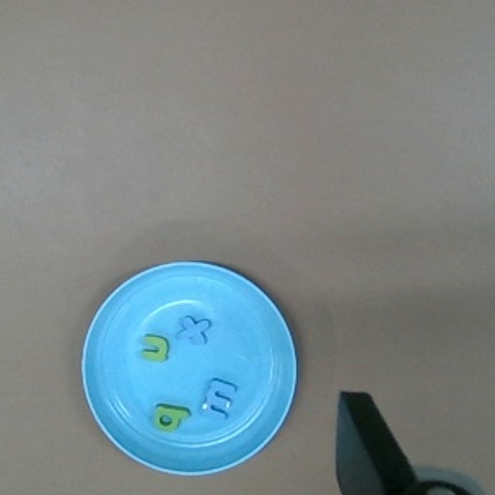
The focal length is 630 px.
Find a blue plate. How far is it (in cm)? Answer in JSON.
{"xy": [113, 386], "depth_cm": 60.5}
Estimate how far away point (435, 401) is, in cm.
59.7
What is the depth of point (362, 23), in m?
0.603
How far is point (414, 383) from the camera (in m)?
0.598
